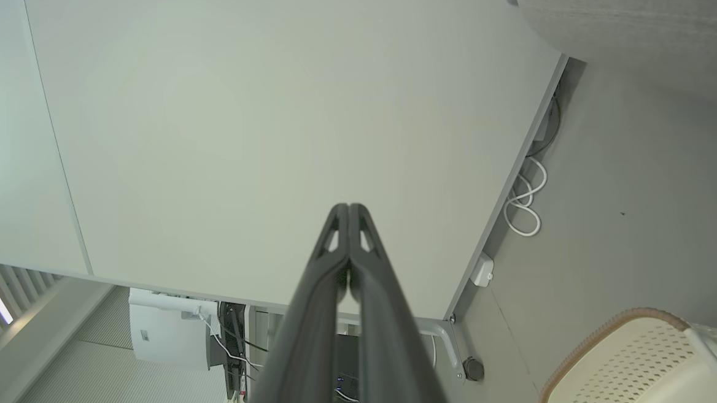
Please give distance of the point at column 141, row 161 from the basket seen at column 624, row 358. Give it in cm. Format: JSON Answer: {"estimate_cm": 102.9}
Which of the point at column 643, row 18 or the basket seen at column 624, row 358 is the shorter distance from the camera? Format: JSON Answer: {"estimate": "point at column 643, row 18"}
Of the two, the point at column 141, row 161 and the point at column 365, row 57, which one is farther back? Format: JSON Answer: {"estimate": "point at column 141, row 161"}
